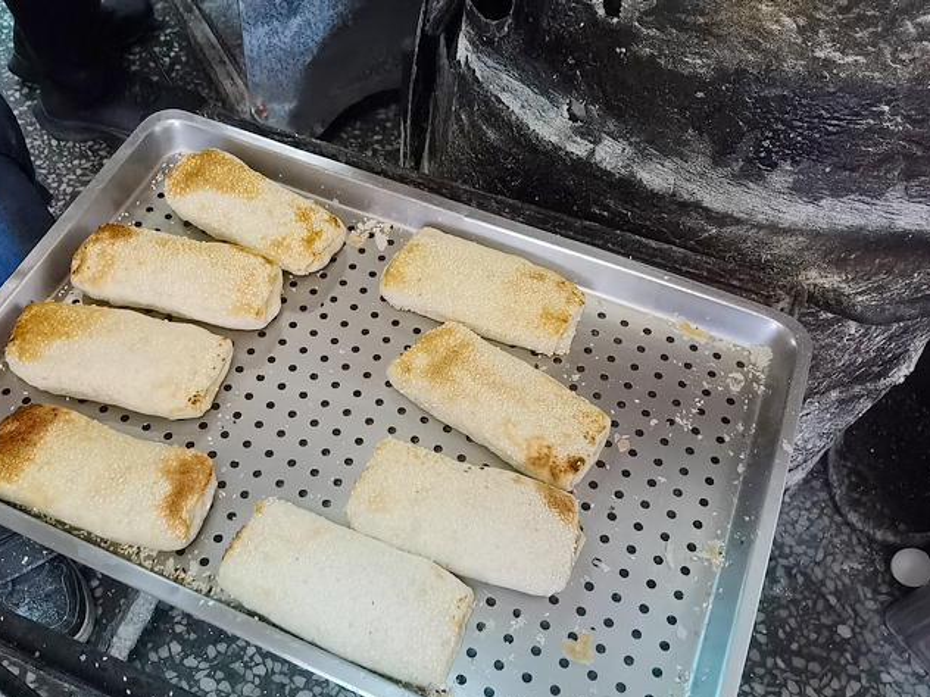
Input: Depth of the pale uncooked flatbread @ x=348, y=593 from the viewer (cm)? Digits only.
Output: 57.4
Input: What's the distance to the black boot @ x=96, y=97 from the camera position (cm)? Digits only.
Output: 122.0
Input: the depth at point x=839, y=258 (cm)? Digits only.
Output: 69.0
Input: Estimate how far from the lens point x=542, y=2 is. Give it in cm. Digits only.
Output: 66.8
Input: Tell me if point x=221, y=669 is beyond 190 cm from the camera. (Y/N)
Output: N.
